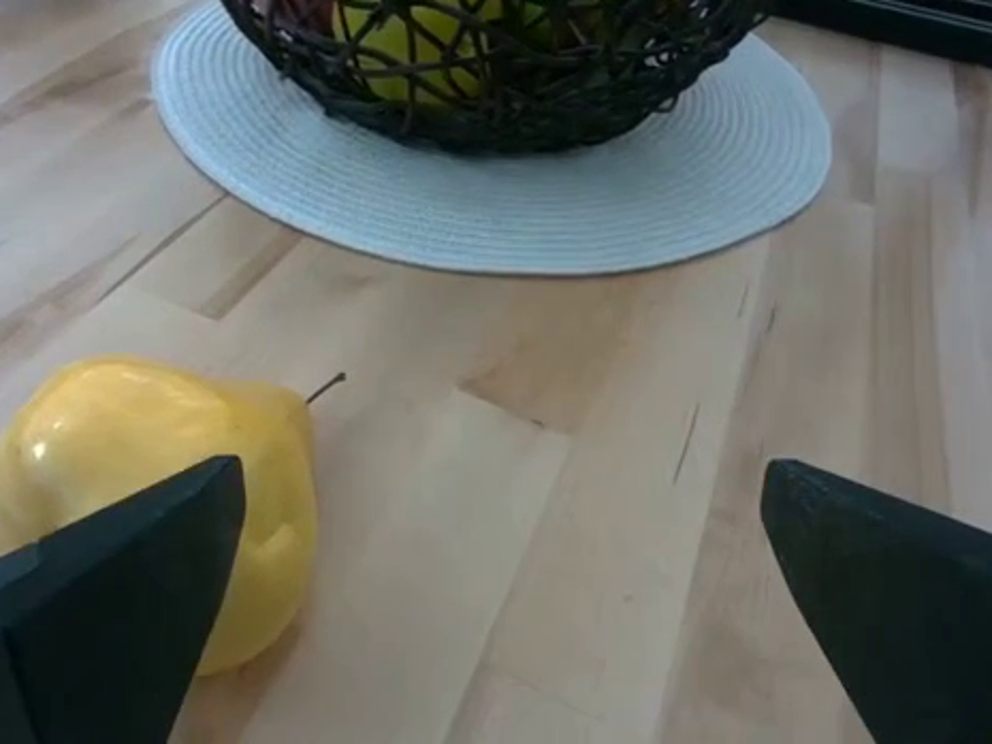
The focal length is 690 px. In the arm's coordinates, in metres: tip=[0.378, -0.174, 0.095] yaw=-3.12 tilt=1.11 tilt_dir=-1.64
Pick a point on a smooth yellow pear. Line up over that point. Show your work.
Smooth yellow pear: at (131, 435)
Going straight down, the gripper lands at: (421, 697)
Offset right in the image ≈ -0.071 m
Offset up in the image ≈ 0.030 m
Image right, in the arm's axes = (cos(yaw), sin(yaw)) = (cos(-3.12), sin(-3.12)) = (-1.000, -0.022)
Image up, in the arm's axes = (-sin(yaw), cos(yaw)) = (0.022, -1.000)
Move = offset right × image right + offset up × image up = -0.071 × (-1.000, -0.022) + 0.030 × (0.022, -1.000) = (0.072, -0.028) m
New position = tip + move = (0.378, -0.174) + (0.072, -0.028) = (0.450, -0.202) m
Distance to move = √(0.072² + (-0.028)²) = 0.077 m
Lined up before the move (within 0.02 m)? 0.077 ≥ 0.02, so no
